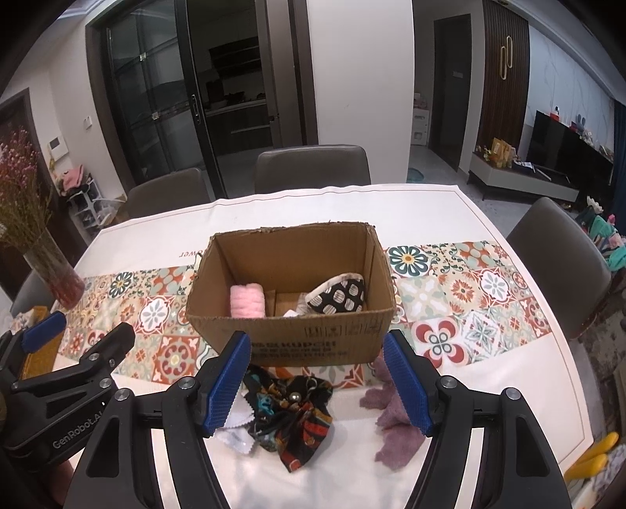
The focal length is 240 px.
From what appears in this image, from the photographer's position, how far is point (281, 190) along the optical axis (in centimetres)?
78.4

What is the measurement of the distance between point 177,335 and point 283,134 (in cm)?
155.7

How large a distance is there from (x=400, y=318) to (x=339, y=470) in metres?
0.268

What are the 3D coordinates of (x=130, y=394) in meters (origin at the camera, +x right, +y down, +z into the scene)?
(-0.070, 0.051, 0.060)

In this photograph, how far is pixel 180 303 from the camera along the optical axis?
45.3cm

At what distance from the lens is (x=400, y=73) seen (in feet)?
3.504

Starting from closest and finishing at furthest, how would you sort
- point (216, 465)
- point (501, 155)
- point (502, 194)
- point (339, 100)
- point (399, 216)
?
point (216, 465) < point (399, 216) < point (339, 100) < point (501, 155) < point (502, 194)

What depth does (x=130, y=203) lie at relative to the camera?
75.0cm

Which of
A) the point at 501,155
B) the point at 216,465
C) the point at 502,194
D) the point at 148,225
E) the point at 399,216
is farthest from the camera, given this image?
the point at 502,194

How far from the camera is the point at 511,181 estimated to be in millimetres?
1814

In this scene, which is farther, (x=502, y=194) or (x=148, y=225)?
(x=502, y=194)

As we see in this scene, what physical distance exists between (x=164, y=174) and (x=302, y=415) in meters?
2.002

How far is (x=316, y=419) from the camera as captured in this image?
0.795ft

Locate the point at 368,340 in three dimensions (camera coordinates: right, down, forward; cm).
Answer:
(6.6, 10.3, 27.1)

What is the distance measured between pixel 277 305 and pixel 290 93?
1.459 metres

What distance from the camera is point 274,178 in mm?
772

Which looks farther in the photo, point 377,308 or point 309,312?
point 309,312

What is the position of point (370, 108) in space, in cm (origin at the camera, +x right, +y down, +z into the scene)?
(34.0, -88.9, 124.5)

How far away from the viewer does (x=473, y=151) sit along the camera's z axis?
2069 millimetres

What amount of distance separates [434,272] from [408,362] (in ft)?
1.406

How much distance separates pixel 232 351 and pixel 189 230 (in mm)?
657

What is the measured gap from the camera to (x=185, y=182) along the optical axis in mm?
750

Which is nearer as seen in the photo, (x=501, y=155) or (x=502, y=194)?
(x=501, y=155)
